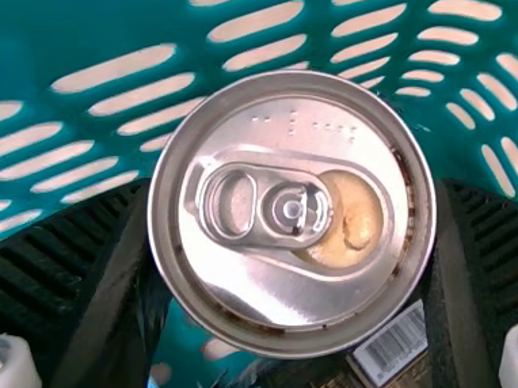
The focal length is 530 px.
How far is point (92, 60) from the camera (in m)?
0.104
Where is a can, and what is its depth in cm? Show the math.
Position in the image: (293, 209)
Endpoints: (148, 214), (434, 214)
Apparent size = 434 − 148 = 286 px
Physical size ≈ 5.7 cm
Distance = focal length × physical size / apparent size = 530 × 5.7 / 286 = 10.6 cm
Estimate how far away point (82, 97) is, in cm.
11.7
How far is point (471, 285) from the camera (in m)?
0.089
